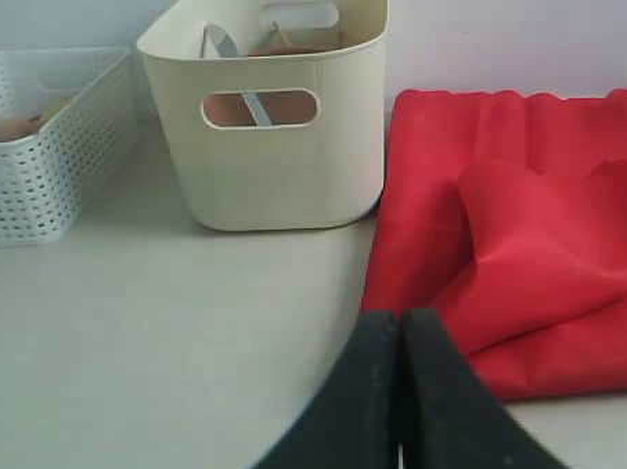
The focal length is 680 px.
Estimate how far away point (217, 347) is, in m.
0.409
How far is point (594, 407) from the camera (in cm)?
35.8
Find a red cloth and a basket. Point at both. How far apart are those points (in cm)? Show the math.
Red cloth: at (623, 240), depth ≈ 43.9 cm
Basket: at (310, 173), depth ≈ 48.9 cm
Gap in the image plane ≈ 21.1 cm
Depth gap = 48.9 − 43.9 = 5.0 cm
Straight-line distance = √(gap in the image plane² + depth gap²) = √(21.1² + 5.0²) = 21.7 cm
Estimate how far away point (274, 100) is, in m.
0.487
